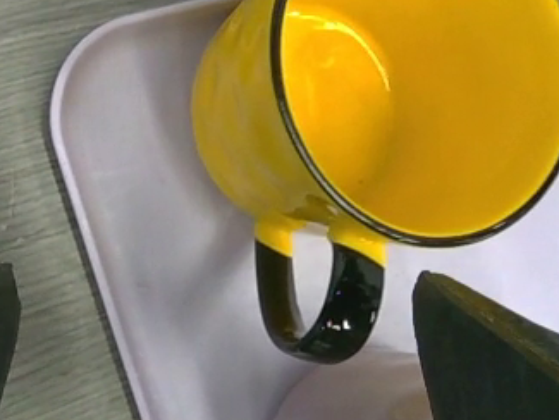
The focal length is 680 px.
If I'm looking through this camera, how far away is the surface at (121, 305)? roughly 21.9 centimeters
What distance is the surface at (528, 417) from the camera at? roughly 9.8 centimeters
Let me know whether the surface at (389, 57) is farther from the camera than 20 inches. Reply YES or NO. NO
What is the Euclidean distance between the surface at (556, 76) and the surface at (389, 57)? roughly 7.1 centimeters
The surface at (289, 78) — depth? roughly 23.5 centimeters
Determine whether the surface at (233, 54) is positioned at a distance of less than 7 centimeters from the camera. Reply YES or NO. NO
